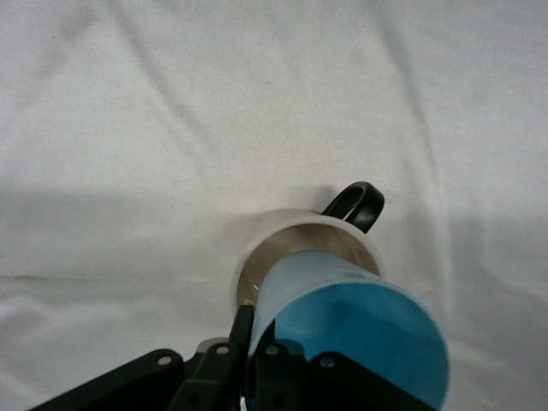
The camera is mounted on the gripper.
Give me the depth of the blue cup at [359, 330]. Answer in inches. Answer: 7.1 inches, roughly.
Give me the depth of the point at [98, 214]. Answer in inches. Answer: 10.3 inches, roughly.
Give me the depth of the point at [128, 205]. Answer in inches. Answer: 10.4 inches, roughly.
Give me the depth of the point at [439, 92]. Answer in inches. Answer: 10.8 inches, roughly.
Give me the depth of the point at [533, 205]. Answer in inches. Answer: 11.4 inches, roughly.
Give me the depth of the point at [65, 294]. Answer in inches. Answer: 10.5 inches, roughly.
